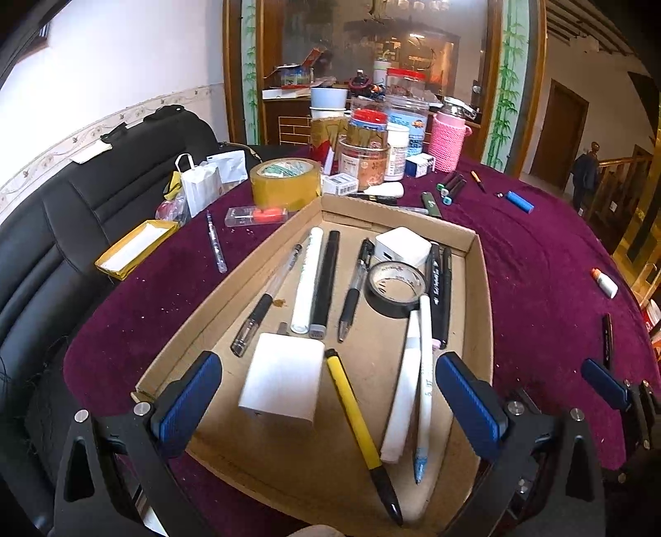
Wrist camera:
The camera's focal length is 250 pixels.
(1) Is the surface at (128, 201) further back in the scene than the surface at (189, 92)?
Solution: No.
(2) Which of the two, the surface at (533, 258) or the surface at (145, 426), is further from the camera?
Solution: surface at (533, 258)
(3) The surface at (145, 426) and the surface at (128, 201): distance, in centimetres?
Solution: 113
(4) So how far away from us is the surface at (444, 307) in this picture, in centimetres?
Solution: 21
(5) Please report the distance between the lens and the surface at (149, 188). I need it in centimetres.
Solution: 87
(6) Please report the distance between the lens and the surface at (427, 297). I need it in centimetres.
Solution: 20
